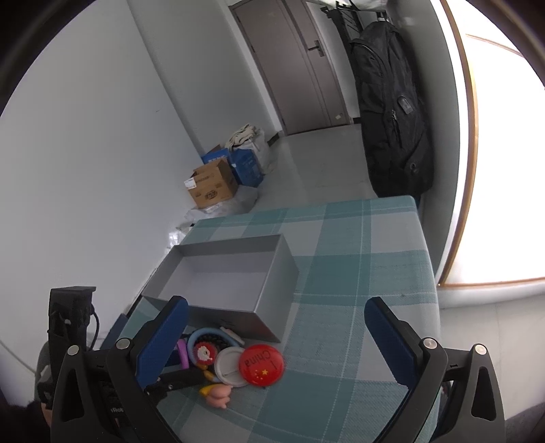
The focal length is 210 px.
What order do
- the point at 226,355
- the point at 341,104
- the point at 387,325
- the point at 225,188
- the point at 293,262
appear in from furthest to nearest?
the point at 341,104, the point at 225,188, the point at 293,262, the point at 226,355, the point at 387,325

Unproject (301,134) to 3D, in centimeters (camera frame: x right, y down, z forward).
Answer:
(28.7, -119.9, 225.5)

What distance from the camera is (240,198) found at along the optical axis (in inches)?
48.56

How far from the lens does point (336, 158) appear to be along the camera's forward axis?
1461 millimetres

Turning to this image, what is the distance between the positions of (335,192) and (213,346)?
1084 mm

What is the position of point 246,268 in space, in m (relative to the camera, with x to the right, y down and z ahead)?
(-0.041, 0.041, 0.274)

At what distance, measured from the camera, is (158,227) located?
1068mm

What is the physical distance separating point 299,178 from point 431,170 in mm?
1088

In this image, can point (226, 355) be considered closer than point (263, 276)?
Yes

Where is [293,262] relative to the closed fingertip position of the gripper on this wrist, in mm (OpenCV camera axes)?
(16, -7, 107)

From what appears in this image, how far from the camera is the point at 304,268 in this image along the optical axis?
10.05 inches

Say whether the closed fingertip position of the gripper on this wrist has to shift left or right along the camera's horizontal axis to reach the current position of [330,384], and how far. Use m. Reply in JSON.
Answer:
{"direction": "right", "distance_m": 0.044}

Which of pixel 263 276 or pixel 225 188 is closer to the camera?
pixel 263 276

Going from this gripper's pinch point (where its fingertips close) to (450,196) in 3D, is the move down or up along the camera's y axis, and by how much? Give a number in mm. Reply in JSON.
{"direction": "up", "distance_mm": 111}

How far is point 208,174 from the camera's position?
112.5 centimetres

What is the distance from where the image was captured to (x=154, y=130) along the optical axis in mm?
982

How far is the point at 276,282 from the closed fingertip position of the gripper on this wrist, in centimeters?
6.3

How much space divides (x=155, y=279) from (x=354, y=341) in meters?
0.255

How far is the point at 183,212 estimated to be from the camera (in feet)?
4.027

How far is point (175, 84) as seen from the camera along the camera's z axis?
42.12 inches

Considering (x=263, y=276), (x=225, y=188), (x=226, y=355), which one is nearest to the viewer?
(x=226, y=355)

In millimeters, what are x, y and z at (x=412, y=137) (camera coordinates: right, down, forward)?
(272, -200, 325)

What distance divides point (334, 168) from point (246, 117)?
3.716ft

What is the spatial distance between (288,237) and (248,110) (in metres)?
2.053

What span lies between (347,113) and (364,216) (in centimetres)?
226.9

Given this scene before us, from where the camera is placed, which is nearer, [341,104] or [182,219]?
[182,219]

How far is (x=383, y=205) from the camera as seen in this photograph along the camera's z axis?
0.931 ft
